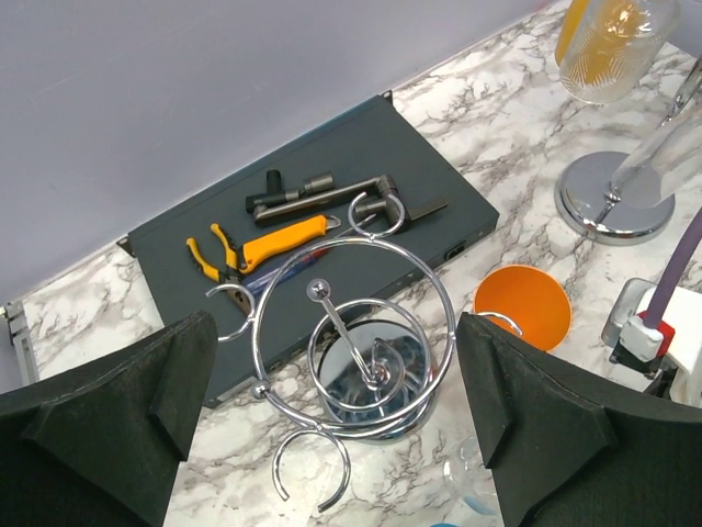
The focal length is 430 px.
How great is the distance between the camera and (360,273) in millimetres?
545

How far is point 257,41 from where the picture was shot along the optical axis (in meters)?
0.569

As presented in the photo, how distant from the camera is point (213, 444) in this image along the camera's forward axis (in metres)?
0.516

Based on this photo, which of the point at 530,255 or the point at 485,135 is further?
the point at 485,135

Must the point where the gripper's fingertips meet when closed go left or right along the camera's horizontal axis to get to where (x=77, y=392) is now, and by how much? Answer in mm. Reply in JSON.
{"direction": "left", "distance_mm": 45}

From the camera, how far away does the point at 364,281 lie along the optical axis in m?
0.540

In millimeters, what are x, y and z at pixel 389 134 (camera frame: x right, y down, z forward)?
(53, -201, 643)

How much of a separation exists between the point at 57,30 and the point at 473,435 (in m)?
0.628

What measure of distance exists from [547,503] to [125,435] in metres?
0.090

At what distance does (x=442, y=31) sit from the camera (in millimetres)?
724

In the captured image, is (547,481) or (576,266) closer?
(547,481)

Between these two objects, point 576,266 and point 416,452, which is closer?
point 416,452

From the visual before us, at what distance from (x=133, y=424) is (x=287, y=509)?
1.456ft

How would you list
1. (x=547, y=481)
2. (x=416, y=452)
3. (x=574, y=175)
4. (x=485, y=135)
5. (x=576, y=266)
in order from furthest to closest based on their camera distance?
1. (x=485, y=135)
2. (x=574, y=175)
3. (x=576, y=266)
4. (x=416, y=452)
5. (x=547, y=481)

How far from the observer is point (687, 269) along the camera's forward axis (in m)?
0.536

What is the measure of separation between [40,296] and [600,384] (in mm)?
772

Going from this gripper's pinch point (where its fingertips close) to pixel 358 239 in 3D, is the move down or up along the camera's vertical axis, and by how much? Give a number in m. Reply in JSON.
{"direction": "up", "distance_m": 0.042}

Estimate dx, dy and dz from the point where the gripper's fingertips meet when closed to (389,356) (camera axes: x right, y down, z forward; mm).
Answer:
(49, 86, 369)

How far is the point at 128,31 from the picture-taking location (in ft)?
1.585

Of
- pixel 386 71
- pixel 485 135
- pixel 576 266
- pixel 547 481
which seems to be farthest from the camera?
pixel 386 71

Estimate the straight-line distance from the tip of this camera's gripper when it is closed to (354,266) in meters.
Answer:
0.402

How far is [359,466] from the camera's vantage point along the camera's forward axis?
485 millimetres

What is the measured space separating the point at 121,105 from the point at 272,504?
51.5 cm

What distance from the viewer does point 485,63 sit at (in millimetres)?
749

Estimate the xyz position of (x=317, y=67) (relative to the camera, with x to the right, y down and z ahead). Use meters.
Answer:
(-0.056, -0.305, 0.648)

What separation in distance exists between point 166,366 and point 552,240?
1.858ft

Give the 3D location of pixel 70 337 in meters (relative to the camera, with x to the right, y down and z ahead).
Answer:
(-0.406, 0.098, 0.608)
